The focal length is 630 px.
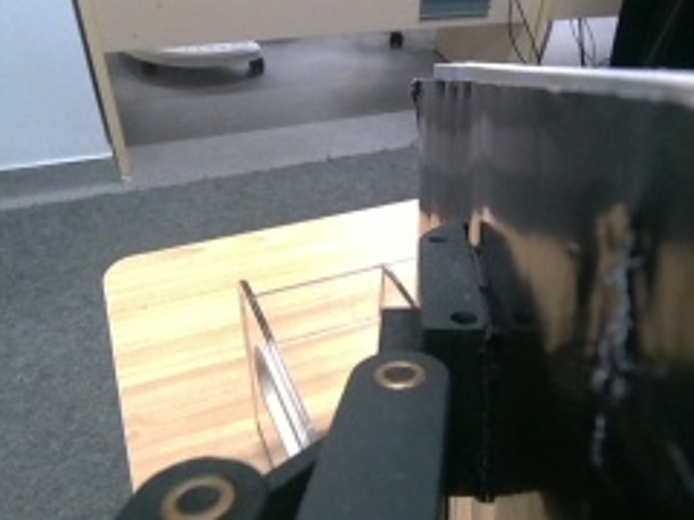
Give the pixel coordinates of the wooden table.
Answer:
[169, 353]

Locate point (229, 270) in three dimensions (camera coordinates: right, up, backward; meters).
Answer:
(-0.094, -0.008, -0.529)

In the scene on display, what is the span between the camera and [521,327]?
0.085 m

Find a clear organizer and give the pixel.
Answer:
(299,342)

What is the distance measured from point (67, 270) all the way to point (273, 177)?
528mm

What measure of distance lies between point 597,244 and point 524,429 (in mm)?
32

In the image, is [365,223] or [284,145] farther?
[284,145]

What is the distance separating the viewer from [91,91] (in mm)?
1476

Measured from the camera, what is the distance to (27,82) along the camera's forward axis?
1423 mm

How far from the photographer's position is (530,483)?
3.24 inches

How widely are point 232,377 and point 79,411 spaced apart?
0.793 meters

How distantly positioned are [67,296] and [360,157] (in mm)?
805

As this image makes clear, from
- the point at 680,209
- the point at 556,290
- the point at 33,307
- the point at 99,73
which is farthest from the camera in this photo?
the point at 99,73

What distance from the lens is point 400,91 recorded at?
205.4 centimetres

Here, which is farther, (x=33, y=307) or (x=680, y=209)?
(x=33, y=307)

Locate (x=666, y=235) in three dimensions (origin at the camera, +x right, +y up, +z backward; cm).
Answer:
(2.8, 0.2, -5.2)

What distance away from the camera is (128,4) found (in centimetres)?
140.2

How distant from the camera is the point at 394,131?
6.106 ft

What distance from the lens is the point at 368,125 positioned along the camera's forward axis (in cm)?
187.1
